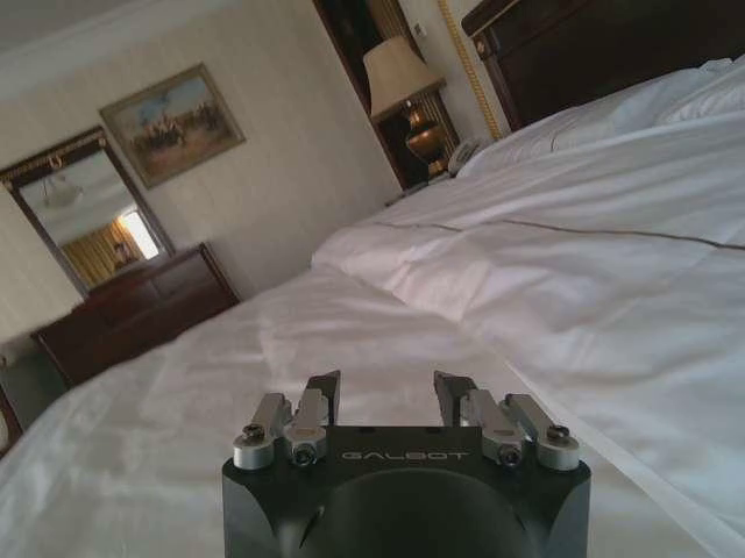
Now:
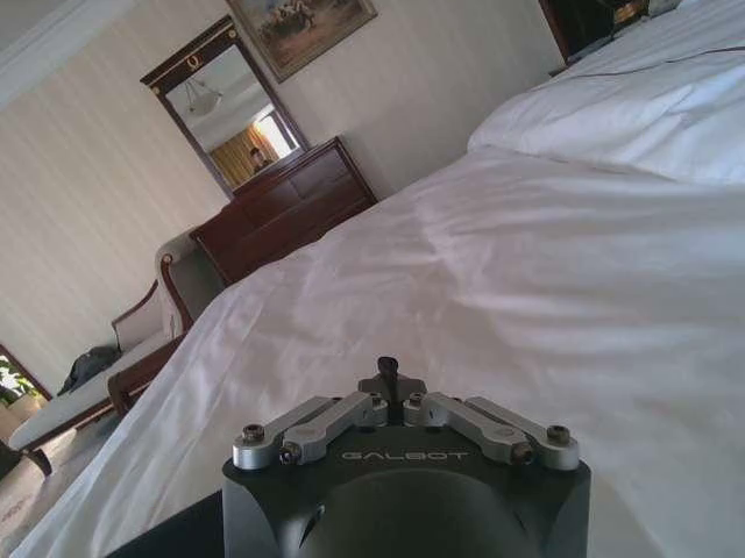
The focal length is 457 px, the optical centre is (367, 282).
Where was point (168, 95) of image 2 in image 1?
[21, 190]
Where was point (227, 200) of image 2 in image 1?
[80, 299]
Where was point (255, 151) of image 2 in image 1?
[117, 246]
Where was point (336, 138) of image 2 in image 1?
[202, 244]
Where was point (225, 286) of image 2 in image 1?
[67, 388]
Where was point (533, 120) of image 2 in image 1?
[349, 250]
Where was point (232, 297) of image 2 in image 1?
[78, 396]
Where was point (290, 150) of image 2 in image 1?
[155, 250]
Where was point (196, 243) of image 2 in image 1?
[37, 344]
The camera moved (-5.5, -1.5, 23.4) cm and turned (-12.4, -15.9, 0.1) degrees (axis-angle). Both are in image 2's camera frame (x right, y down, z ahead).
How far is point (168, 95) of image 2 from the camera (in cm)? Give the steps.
Same point in image 1: (21, 190)
Lens distortion: small
Corrected for the turn = (21, 190) rotated by (12.4, 15.9, -0.1) degrees = (175, 104)
Disparity in y = 104 - 95 = 9 px, too small to triangulate
Estimated depth ≈ 314.1 cm
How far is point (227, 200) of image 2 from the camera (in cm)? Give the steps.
Same point in image 1: (80, 299)
Lens distortion: small
Corrected for the turn = (80, 299) rotated by (12.4, 15.9, -0.1) degrees = (232, 203)
Disparity in x = 232 - 227 = 5 px, too small to triangulate
Estimated depth ≈ 339.0 cm
